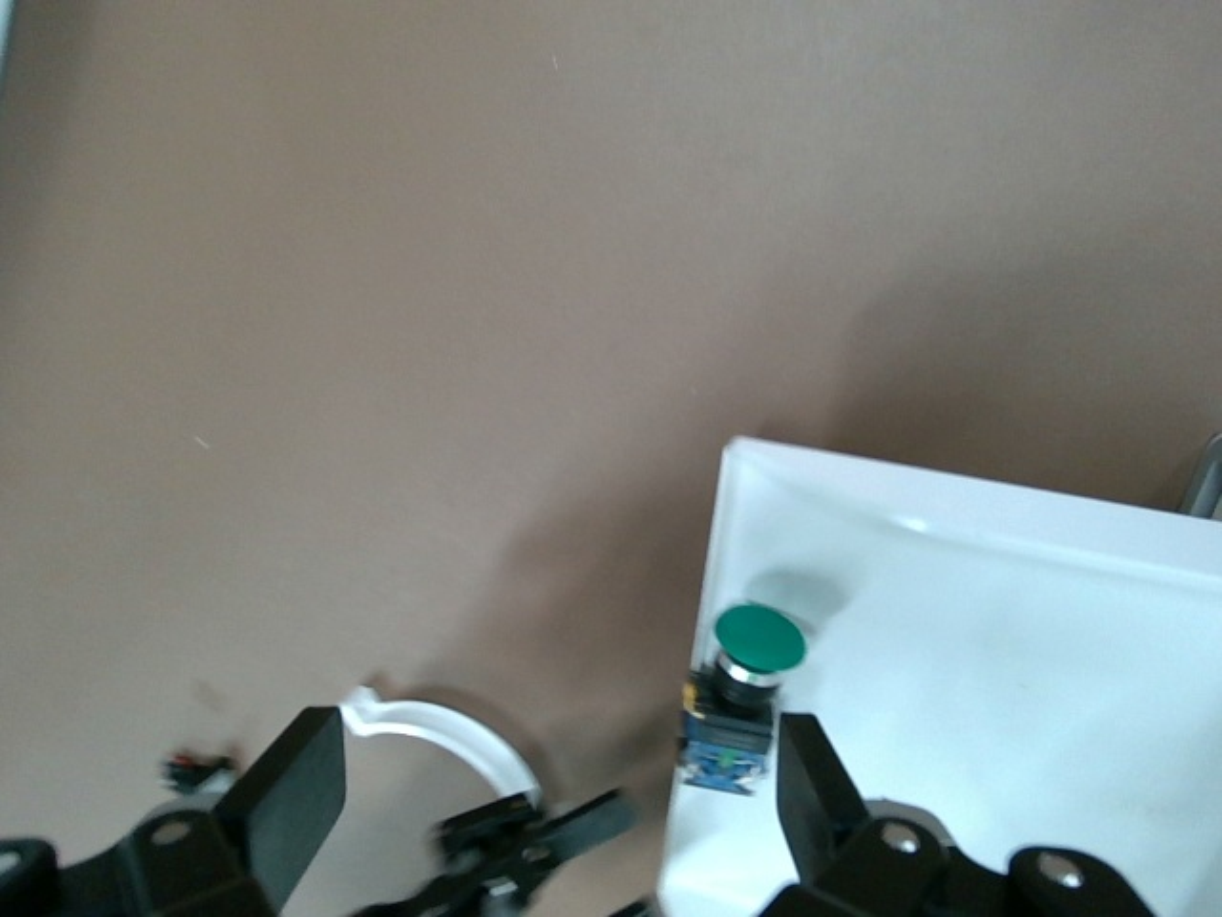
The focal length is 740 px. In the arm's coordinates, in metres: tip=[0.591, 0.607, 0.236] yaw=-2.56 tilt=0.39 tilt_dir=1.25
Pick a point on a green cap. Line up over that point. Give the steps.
Green cap: at (757, 635)
Spot straight below the gripper: (732, 425)
Error right in the image ≈ 0.028 m
Error up in the image ≈ -0.058 m
Image right, in the arm's axes = (cos(yaw), sin(yaw)) = (cos(-2.56), sin(-2.56)) = (-0.836, -0.549)
Image up, in the arm's axes = (-sin(yaw), cos(yaw)) = (0.549, -0.836)
Move = error right · image right + error up · image up = 0.028 · (-0.836, -0.549) + (-0.058) · (0.549, -0.836) = (-0.055, 0.033) m
Goal = tip + move = (0.591, 0.607) + (-0.055, 0.033) = (0.536, 0.640) m
Length of the move = √((-0.055)² + 0.033²) = 0.064 m
Already lined up (within 0.02 m)? 0.064 ≥ 0.02, so no
